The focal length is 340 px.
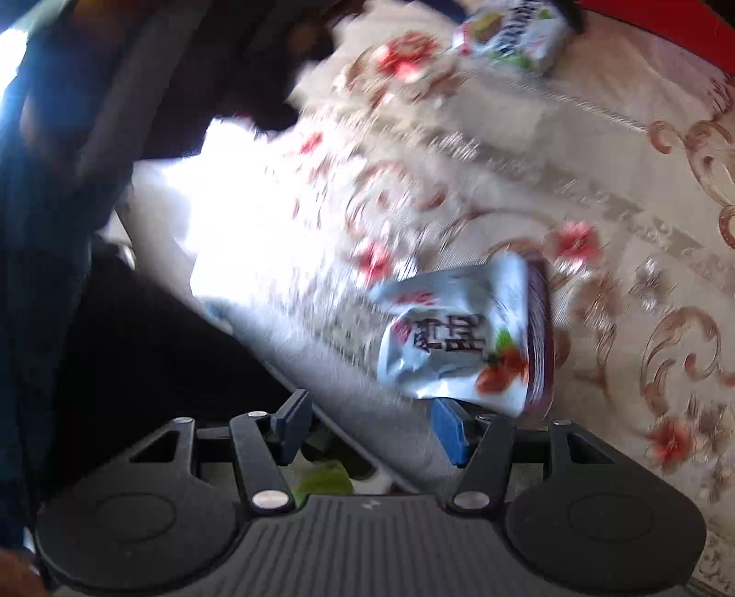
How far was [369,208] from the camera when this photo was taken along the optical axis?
0.623 ft

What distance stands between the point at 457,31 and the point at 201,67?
18.9 centimetres

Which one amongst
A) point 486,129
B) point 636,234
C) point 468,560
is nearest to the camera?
point 468,560

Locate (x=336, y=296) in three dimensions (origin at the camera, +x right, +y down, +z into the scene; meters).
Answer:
(-0.020, -0.013, 0.200)

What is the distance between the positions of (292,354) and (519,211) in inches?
6.20

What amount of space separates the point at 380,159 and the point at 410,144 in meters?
0.021

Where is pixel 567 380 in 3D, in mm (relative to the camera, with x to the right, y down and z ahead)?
(86, 27, 131)

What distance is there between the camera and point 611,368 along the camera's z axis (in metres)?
0.121

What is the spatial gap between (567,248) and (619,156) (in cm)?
5.9

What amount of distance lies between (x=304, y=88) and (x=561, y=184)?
211mm

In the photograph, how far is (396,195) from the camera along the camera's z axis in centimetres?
18.1

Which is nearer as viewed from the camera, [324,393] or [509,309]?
[509,309]

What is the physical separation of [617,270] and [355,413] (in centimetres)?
15.4

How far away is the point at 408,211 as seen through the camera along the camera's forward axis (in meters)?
0.177

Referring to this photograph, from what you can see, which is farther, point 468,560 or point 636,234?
point 636,234

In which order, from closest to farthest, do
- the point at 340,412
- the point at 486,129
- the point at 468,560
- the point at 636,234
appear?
the point at 468,560 < the point at 636,234 < the point at 486,129 < the point at 340,412

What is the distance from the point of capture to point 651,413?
4.26 inches

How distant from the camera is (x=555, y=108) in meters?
0.137

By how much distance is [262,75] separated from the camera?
8.6 centimetres

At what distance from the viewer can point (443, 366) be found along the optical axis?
15.7 cm

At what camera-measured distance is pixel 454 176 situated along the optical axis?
16.5cm

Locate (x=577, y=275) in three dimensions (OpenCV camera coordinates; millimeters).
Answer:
(92, -20, 132)
